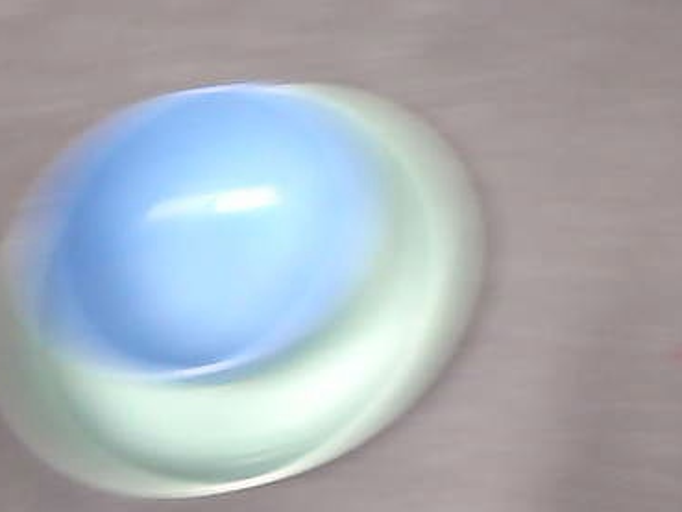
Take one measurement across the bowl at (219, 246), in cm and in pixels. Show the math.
Actual span ≈ 12.5 cm
Edge pixels: (202, 89), (202, 374)
Span in pixels = 374 - 89 = 285 px
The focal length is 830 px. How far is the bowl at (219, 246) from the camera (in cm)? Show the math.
Depth = focal length · actual span / span in pixels = 830 · 12.5 / 285 = 36.4 cm
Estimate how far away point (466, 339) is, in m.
0.370
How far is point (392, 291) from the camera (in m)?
0.378
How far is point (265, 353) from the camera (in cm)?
37.1
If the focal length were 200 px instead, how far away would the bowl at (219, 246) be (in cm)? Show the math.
Depth = focal length · actual span / span in pixels = 200 · 12.5 / 285 = 8.8 cm
